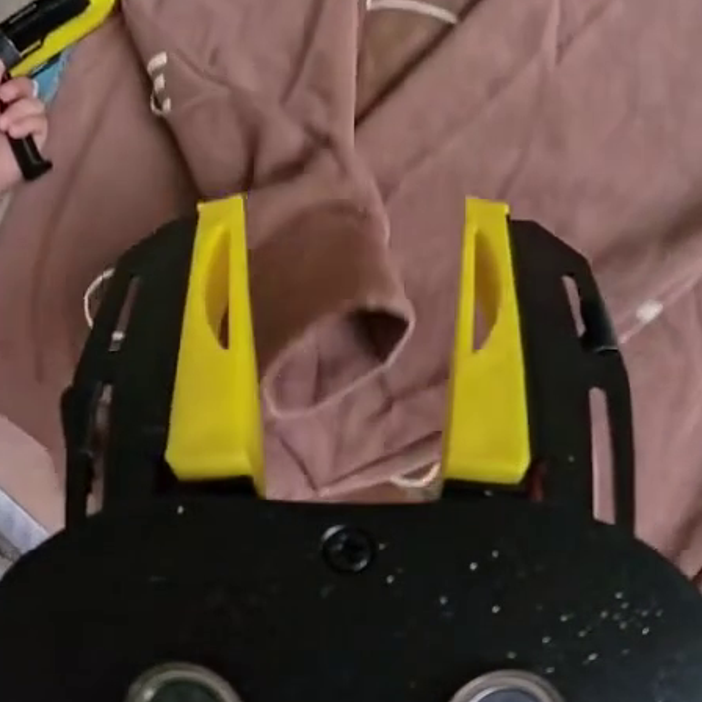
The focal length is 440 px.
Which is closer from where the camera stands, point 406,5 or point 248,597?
point 248,597

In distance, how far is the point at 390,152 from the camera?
0.213 m

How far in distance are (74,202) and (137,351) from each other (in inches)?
11.27

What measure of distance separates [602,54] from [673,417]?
19.9 cm

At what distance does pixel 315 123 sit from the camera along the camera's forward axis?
21.8 cm

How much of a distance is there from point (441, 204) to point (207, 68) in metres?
0.176

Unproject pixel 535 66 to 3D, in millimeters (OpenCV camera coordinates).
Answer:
(100, -144, 187)

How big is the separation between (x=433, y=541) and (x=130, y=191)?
0.976 feet

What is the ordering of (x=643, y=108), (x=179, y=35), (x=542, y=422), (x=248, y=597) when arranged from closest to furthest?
1. (x=248, y=597)
2. (x=542, y=422)
3. (x=643, y=108)
4. (x=179, y=35)

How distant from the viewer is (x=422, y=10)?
7.88 inches

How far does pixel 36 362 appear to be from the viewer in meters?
0.307

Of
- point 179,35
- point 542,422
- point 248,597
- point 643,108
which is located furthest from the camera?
point 179,35

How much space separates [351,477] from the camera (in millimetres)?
239

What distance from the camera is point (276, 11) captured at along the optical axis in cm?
21.8

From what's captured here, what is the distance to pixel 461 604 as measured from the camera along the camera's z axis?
0.166 ft

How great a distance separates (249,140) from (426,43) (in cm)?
11.9

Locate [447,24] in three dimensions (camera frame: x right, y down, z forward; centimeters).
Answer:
(5.6, -18.1, 19.8)

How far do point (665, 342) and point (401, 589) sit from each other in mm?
210

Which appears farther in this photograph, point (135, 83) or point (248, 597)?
point (135, 83)

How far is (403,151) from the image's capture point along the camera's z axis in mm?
212

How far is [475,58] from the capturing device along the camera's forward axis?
193 mm

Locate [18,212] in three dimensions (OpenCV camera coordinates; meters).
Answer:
(-0.286, -0.096, 0.303)

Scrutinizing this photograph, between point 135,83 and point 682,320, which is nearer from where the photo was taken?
point 682,320
